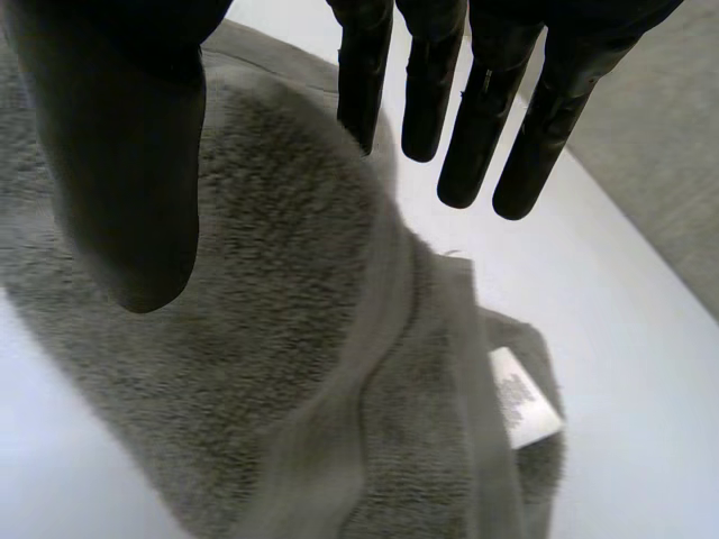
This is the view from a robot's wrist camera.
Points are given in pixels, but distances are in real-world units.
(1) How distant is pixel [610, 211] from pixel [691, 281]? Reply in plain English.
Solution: About 12.3 centimeters apart.
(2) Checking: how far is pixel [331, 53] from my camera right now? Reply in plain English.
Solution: Around 46.7 centimeters.
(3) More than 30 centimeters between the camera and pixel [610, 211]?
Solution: yes
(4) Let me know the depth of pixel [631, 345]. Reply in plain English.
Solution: 38.4 centimeters, roughly.
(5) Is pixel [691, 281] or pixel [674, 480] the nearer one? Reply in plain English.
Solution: Pixel [674, 480], by the look of it.
